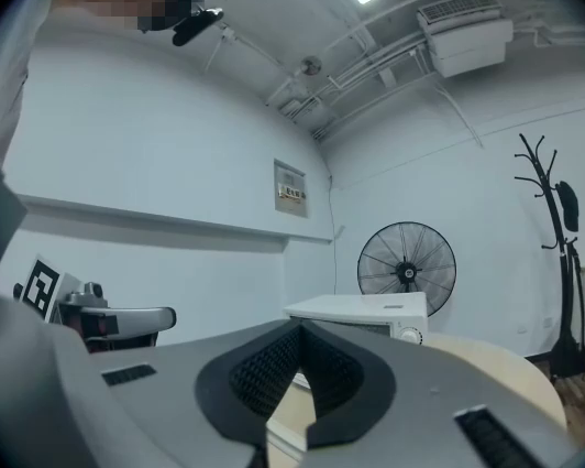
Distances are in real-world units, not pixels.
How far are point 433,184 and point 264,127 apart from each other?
5.960ft

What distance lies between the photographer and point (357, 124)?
1898 mm

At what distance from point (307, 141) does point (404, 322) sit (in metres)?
2.335

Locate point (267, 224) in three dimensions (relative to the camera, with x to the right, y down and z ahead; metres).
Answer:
(-0.206, -0.083, 1.366)

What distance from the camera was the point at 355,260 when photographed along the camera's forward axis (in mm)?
1788

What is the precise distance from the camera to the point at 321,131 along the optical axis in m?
2.163

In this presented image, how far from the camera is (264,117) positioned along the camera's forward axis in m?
1.632

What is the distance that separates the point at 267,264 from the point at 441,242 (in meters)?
1.398

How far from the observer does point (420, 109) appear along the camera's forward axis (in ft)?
4.279

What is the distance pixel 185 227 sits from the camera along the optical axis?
107.1 centimetres

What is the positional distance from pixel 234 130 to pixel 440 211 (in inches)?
79.50

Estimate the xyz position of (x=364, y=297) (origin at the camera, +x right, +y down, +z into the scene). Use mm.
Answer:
(257, 230, 542)

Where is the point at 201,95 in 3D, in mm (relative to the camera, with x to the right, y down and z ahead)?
(-825, -1242, 1132)

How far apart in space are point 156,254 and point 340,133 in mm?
2500

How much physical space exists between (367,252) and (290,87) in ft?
6.439

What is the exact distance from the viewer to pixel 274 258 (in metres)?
1.537

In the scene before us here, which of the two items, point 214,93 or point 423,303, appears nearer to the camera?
point 423,303

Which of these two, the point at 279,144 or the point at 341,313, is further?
the point at 279,144

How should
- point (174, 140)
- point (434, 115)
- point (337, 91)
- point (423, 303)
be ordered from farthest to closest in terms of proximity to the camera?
point (337, 91)
point (434, 115)
point (174, 140)
point (423, 303)

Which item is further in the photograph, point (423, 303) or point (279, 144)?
point (279, 144)

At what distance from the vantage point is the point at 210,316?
40.96 inches

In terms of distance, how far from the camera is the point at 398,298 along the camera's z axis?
0.445 meters

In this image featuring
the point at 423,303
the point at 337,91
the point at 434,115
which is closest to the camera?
the point at 423,303
